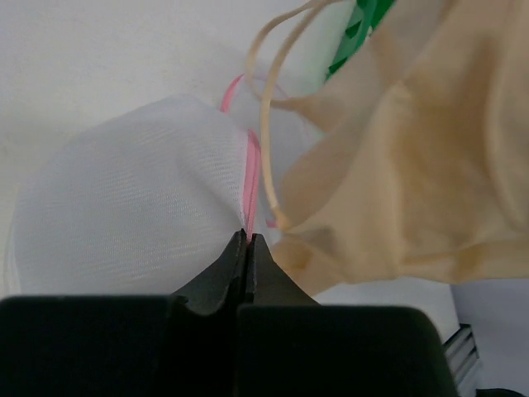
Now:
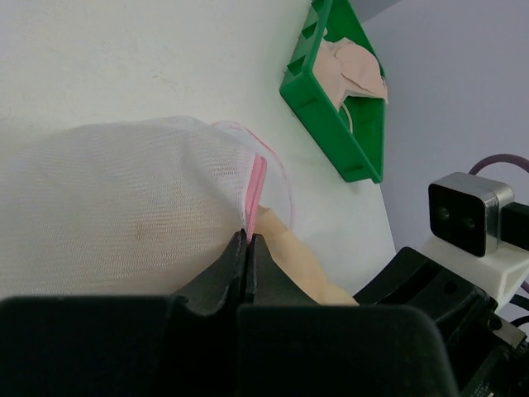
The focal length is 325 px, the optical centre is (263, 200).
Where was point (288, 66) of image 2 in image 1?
[330, 68]
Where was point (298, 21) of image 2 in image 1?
[342, 21]
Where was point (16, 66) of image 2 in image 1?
[71, 83]
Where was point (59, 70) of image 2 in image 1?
[107, 84]
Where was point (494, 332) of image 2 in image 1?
moved
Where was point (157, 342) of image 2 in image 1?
on the gripper
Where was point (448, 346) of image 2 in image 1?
moved
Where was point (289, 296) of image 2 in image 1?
on the gripper
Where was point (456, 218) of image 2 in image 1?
moved
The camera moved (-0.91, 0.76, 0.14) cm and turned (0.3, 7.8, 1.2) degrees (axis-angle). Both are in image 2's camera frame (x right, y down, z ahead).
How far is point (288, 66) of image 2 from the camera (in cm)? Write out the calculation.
Same point in image 1: (330, 68)
Lens distortion: small
Corrected for the turn = (330, 68) rotated by (-0.3, -7.8, -1.2) degrees = (282, 71)
Shift in x = 282 - 288 = -6 px, too small to triangulate
Depth: about 50.1 cm
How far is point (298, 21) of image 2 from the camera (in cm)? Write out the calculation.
Same point in image 1: (342, 21)
Lens distortion: small
Corrected for the turn = (342, 21) rotated by (-0.3, -7.8, -1.2) degrees = (293, 26)
Shift in x = 293 - 298 = -5 px, too small to triangulate
Depth: about 60.1 cm
